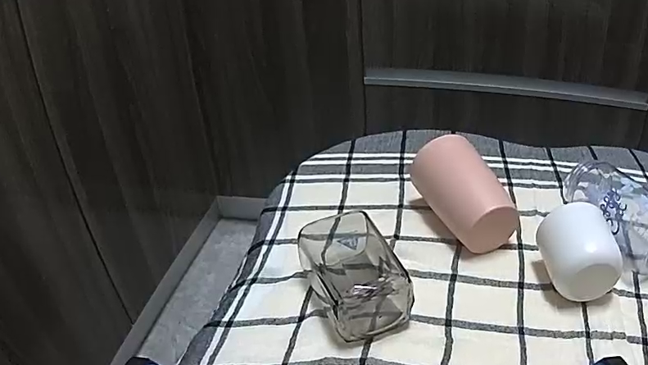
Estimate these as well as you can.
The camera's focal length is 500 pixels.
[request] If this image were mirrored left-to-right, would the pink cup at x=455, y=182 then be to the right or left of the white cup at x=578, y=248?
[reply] Right
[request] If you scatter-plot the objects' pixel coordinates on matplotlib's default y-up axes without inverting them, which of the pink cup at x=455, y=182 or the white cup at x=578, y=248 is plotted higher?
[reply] The white cup
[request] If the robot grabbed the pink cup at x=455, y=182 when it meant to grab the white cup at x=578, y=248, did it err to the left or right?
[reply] Left
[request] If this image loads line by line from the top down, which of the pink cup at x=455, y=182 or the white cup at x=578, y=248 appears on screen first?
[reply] The pink cup
